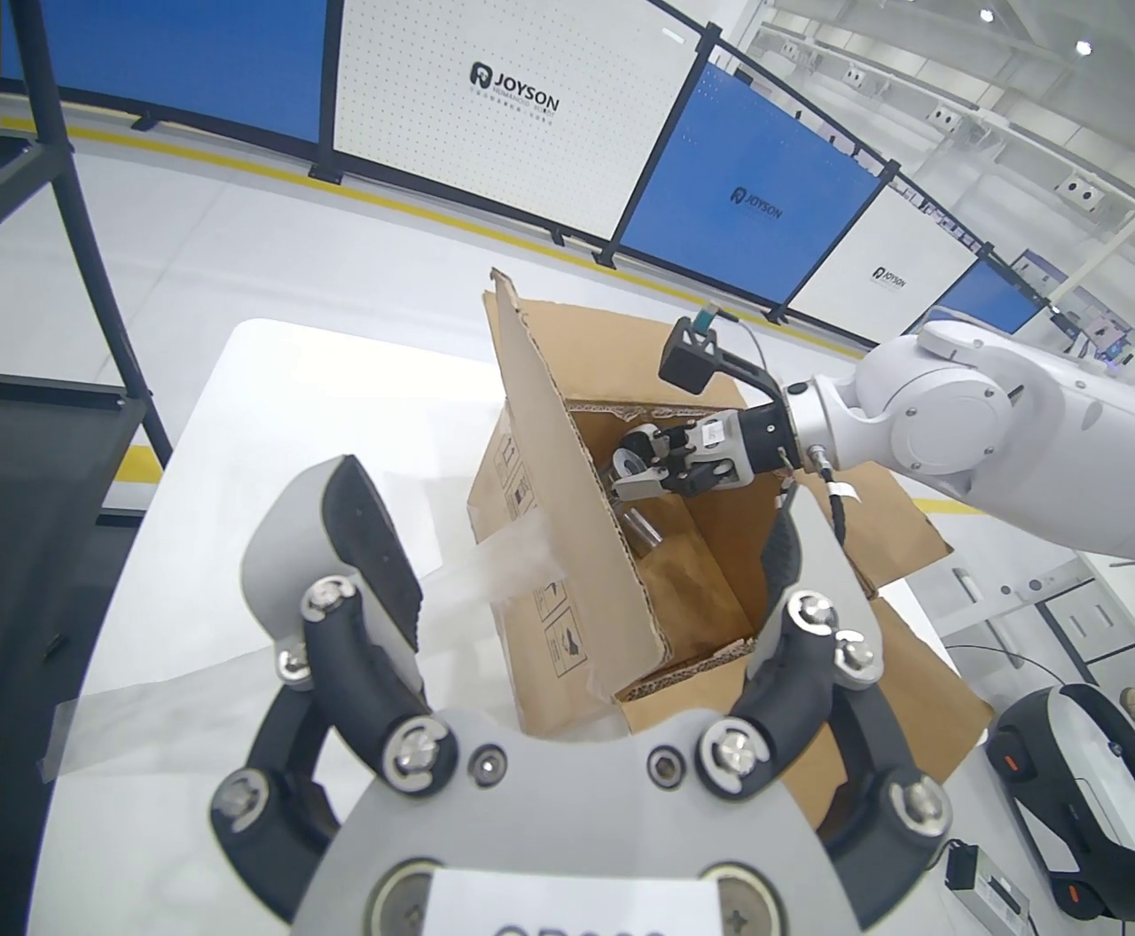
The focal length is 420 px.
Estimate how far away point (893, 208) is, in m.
2.533
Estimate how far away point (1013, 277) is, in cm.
308.7
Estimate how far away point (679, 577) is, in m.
0.501
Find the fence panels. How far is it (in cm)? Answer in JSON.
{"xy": [497, 97], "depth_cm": 178.0}
